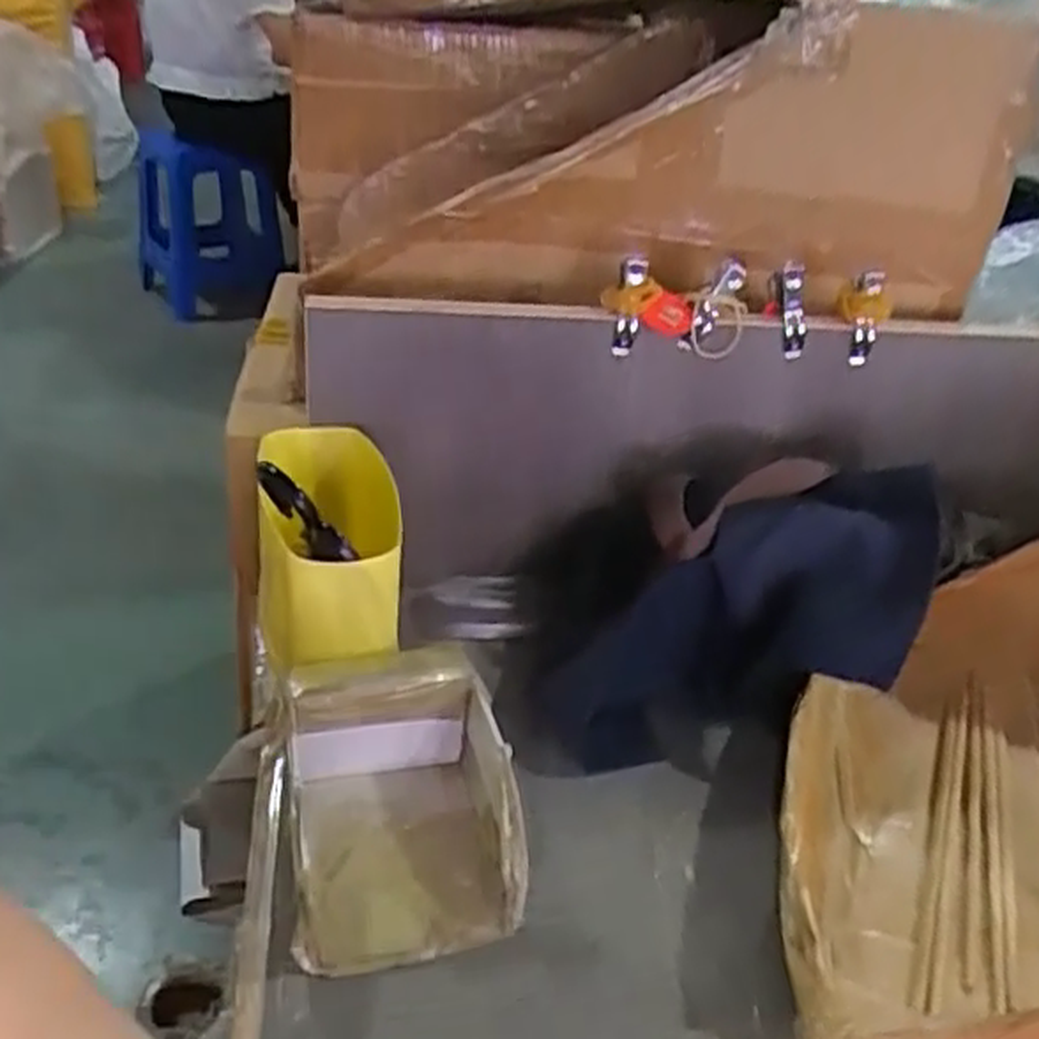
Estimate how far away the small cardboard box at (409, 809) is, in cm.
48.9
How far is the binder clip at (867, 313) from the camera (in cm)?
63.8
